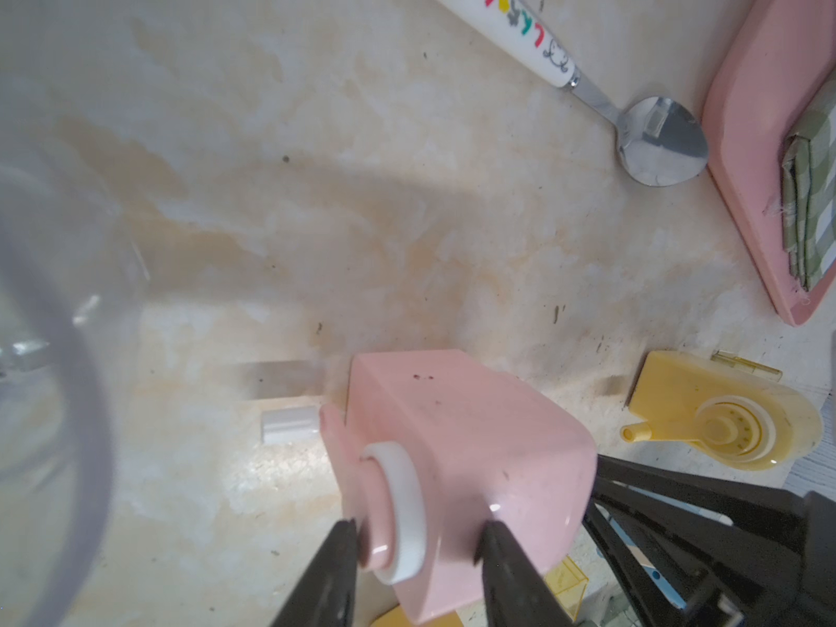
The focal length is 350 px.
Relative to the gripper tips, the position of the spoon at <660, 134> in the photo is higher.
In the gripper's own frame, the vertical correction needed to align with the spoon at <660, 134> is 0.088 metres up.
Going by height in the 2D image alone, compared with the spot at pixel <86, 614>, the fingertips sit higher.
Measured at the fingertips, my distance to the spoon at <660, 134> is 0.202 metres.
